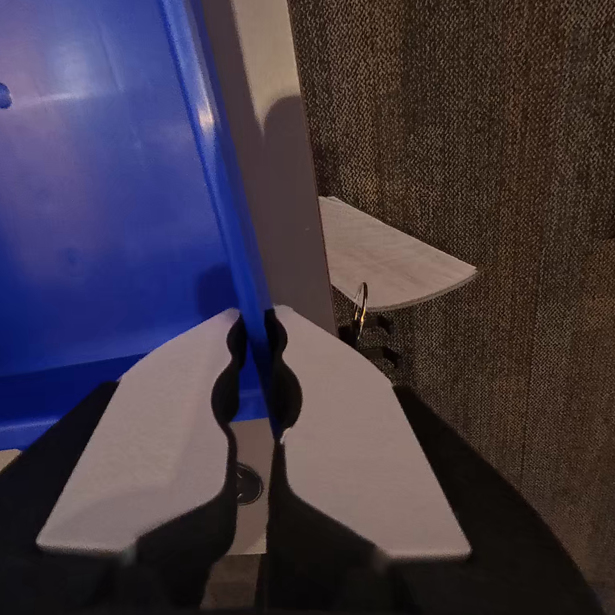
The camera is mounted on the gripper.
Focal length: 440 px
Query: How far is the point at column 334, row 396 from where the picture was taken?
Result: 9.2 cm
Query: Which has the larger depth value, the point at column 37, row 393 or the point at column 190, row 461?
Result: the point at column 37, row 393
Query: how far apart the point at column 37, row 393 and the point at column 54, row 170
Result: 11.1 cm
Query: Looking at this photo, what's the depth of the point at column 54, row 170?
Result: 19.1 cm
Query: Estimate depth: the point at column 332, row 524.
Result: 6.5 cm
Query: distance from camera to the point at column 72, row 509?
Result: 6.1 cm
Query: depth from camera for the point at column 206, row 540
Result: 6.6 cm
